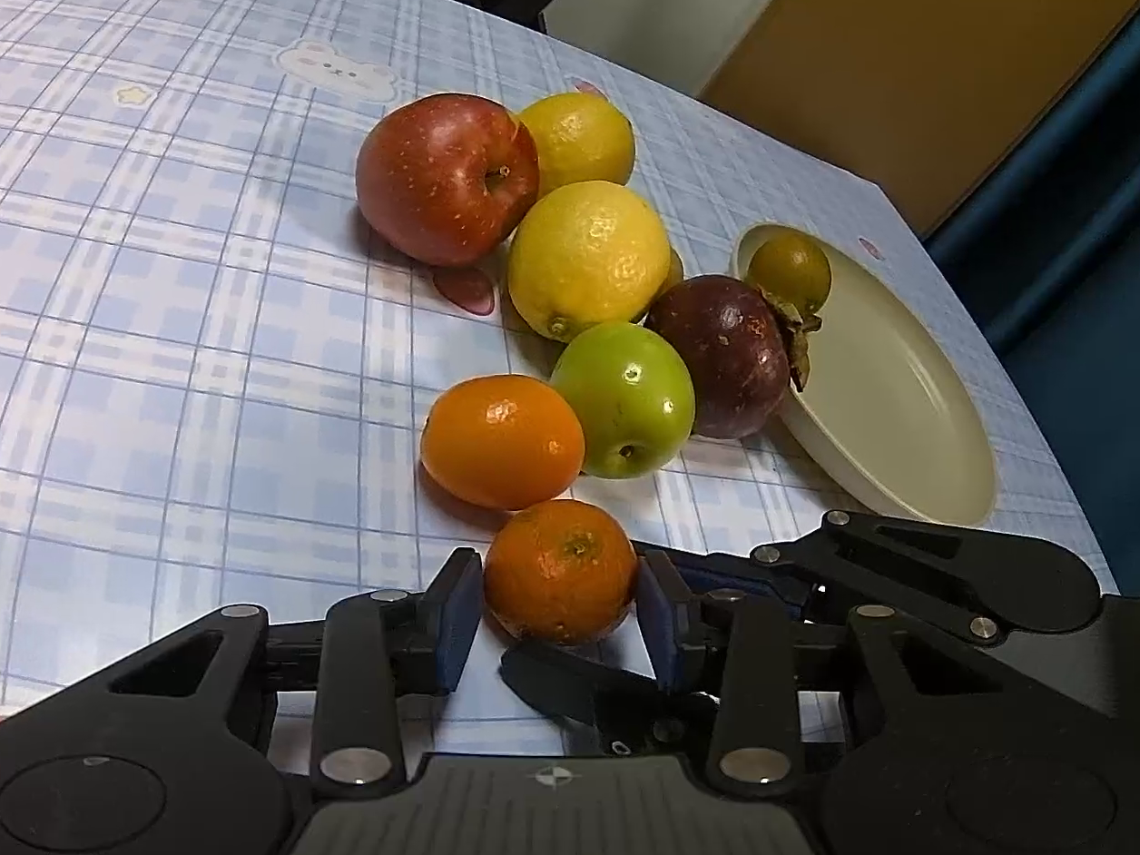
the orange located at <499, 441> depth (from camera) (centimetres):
17
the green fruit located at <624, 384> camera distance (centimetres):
19
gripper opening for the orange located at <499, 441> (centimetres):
4
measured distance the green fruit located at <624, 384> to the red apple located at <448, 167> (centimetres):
9
